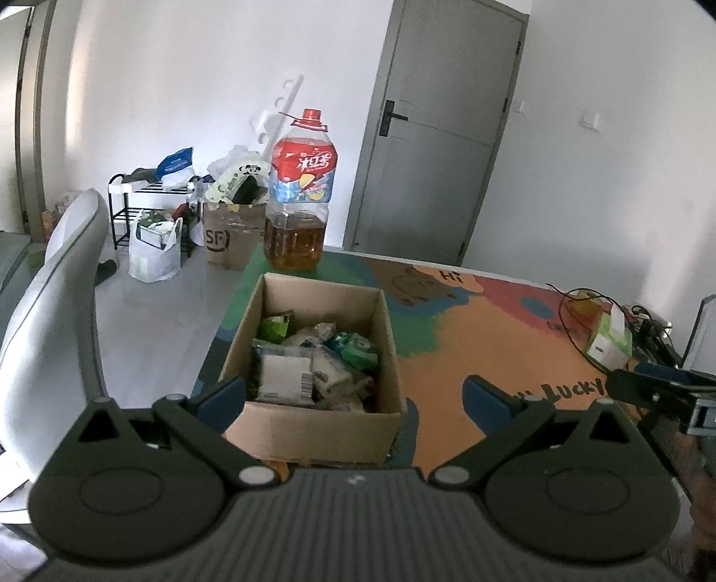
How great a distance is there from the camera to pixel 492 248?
1.918 m

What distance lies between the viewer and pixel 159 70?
1417mm

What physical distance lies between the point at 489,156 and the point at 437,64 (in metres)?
0.681

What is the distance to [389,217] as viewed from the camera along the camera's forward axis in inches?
83.12

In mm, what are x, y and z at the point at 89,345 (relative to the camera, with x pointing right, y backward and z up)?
(-432, -411, -76)

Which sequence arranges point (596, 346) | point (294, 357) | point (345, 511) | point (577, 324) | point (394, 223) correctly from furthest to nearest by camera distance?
point (394, 223)
point (577, 324)
point (596, 346)
point (294, 357)
point (345, 511)

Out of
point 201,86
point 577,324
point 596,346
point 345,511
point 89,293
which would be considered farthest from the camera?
point 201,86

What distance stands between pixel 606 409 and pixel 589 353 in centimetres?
62.8

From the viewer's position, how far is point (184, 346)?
4.427 ft

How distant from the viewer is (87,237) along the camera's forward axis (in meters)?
0.310

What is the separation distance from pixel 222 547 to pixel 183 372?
4.626ft

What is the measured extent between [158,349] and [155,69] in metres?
1.681

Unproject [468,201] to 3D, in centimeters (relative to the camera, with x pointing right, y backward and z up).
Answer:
(75.3, -206.0, 65.0)

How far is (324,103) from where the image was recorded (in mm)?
1681

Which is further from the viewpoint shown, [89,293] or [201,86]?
[201,86]

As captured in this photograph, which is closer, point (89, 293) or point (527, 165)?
point (89, 293)

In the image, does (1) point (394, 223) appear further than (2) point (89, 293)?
Yes

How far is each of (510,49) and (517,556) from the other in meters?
2.362

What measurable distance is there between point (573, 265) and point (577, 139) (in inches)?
23.28

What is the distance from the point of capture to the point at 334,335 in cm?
38.5

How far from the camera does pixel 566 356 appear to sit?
544mm

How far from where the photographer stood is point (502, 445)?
69 millimetres

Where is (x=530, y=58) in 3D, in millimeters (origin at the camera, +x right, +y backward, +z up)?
(1056, -1401, 1444)
